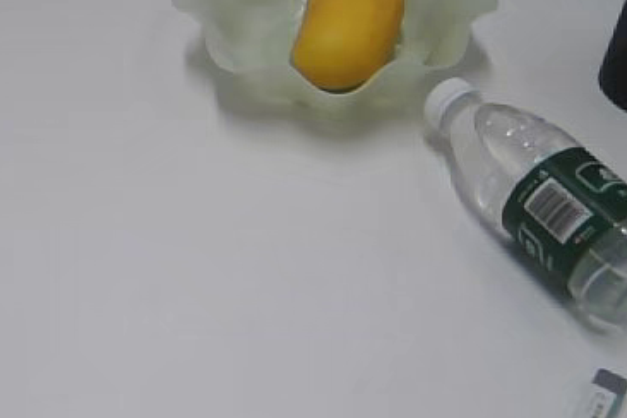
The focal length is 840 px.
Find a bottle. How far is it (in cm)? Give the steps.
Position in the image: (603, 244)
Edges: (514, 238), (587, 152)
Size in pixels = √((587 − 514)² + (238 − 152)²) = 113 px
True size ≈ 5.6 cm
Depth = focal length × true size ÷ size in pixels = 840 × 5.6 ÷ 113 = 41.6 cm
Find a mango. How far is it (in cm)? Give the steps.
Position in the image: (348, 29)
Edges: (306, 11), (396, 40)
Size in pixels = √((396 − 306)² + (40 − 11)²) = 95 px
True size ≈ 6.2 cm
Depth = focal length × true size ÷ size in pixels = 840 × 6.2 ÷ 95 = 54.8 cm
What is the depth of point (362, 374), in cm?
42.1
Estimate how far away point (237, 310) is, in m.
0.448
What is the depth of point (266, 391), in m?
0.415
